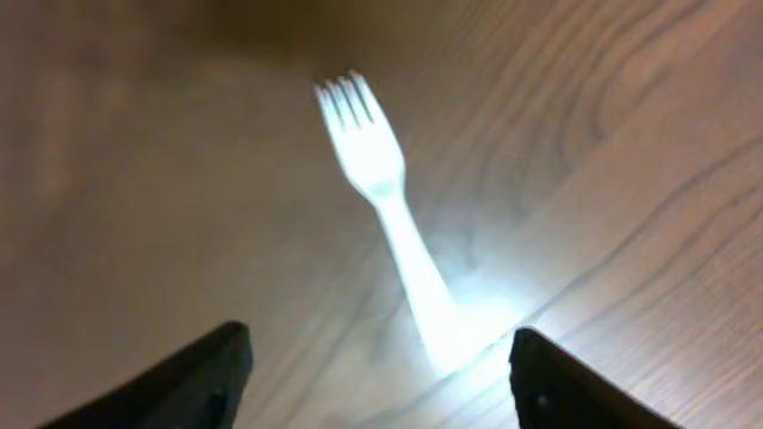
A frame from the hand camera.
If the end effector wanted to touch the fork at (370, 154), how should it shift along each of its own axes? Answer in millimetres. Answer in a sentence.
Along the gripper's own axes, the fork is offset from the fingertips by 4mm left, 21mm up and 104mm forward.
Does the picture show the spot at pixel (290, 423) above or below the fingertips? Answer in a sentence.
The spot at pixel (290, 423) appears below the fingertips in the picture.
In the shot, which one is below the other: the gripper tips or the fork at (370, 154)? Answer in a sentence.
In the shot, the gripper tips are below the fork at (370, 154).
